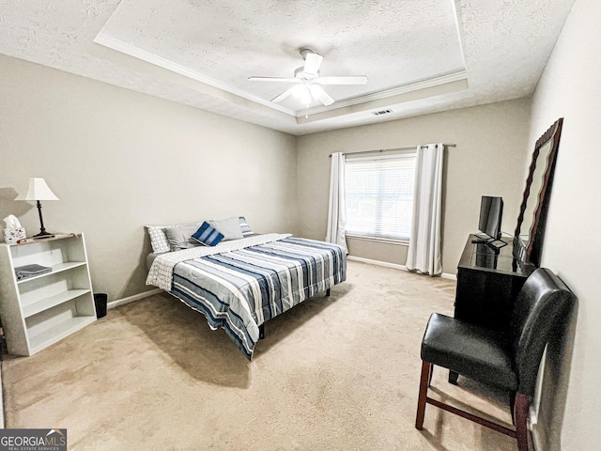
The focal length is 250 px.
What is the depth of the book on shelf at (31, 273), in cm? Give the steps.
Edges: (15, 276), (51, 267)
Physical span ≈ 31.1 cm
Span in pixels = √((51 - 15)² + (276 - 267)²) = 37 px
Depth = focal length · physical span / span in pixels = 250 · 31.1 / 37 = 210.1 cm
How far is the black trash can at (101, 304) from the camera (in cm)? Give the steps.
Edges: (99, 292), (102, 317)
Physical span ≈ 27.0 cm
Span in pixels = √((102 - 99)² + (317 - 292)²) = 25 px
Depth = focal length · physical span / span in pixels = 250 · 27.0 / 25 = 270.0 cm
